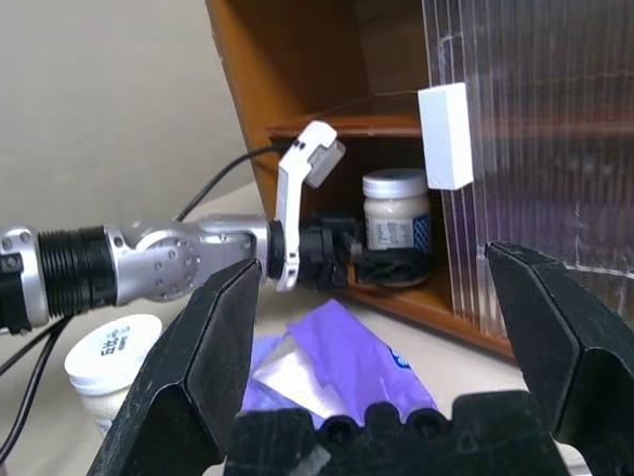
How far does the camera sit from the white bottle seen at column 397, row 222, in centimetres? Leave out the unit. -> 32.8
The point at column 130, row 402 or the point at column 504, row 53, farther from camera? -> point at column 504, row 53
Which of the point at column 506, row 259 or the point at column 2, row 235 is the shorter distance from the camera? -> point at column 506, row 259
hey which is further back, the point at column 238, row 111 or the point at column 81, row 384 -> point at column 238, row 111
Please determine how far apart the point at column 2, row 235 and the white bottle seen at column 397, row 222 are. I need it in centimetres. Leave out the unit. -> 25.9
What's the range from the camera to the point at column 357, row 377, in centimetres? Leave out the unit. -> 23.6
